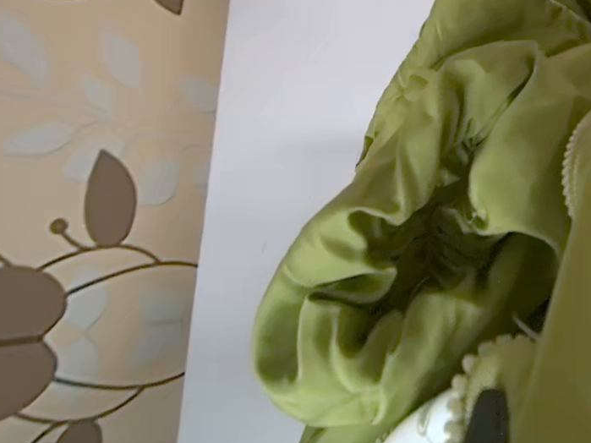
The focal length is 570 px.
The distance from the camera to the spot at pixel column 179, row 412 comes out to 929 millimetres.
Seen from the camera, the spot at pixel column 2, row 1 lies at a depth of 770 millimetres.
Measured in 3D, the distance from the spot at pixel column 179, row 412 to the spot at pixel column 243, row 184 is 327 millimetres.
The spot at pixel column 246, row 280 and the spot at pixel column 2, row 1 are 403 millimetres apart.
The distance between the lens and the spot at pixel column 243, row 184 is 766 millimetres.
From the camera's viewpoint, the farther of the spot at pixel column 410, row 14 and the spot at pixel column 206, row 273 is the spot at pixel column 206, row 273.
